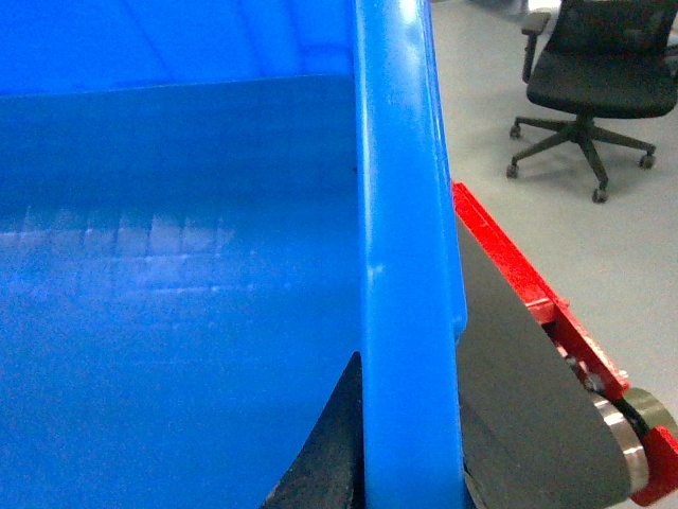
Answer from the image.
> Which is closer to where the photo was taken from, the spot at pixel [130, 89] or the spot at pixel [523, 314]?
The spot at pixel [130, 89]
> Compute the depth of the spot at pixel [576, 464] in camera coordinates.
36.1 cm
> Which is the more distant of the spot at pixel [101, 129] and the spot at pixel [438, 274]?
The spot at pixel [101, 129]
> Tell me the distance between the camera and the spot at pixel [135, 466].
21.9 cm
